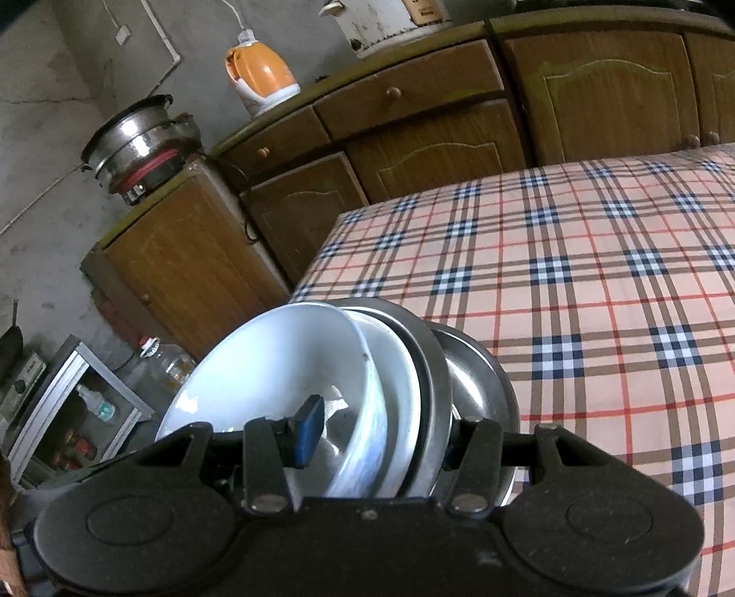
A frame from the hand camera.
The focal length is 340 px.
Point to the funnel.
Can't see any funnel.
